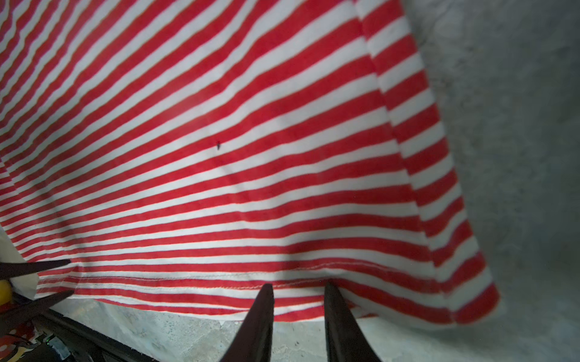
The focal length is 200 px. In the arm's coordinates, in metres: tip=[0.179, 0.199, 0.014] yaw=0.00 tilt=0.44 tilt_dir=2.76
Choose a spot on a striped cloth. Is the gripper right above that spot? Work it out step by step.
Striped cloth: at (224, 152)
Going straight down, the gripper lands at: (299, 285)
Offset right in the picture: about -0.036 m
Offset up in the picture: about 0.059 m
Picture right, in the arm's axes = (cos(yaw), sin(yaw)) = (cos(0.00), sin(0.00)) = (1.000, 0.000)
Picture up, in the arm's axes = (-sin(yaw), cos(yaw)) = (0.000, 1.000)
Move = offset right * picture right + offset up * picture up = -0.036 * (1.000, 0.000) + 0.059 * (0.000, 1.000) = (-0.036, 0.059) m
Goal = tip + move = (0.179, 0.199) + (-0.036, 0.059) = (0.143, 0.258) m
Distance to move = sqrt((-0.036)^2 + 0.059^2) = 0.069 m
Lined up (within 0.02 m)? 0.069 >= 0.02, so no
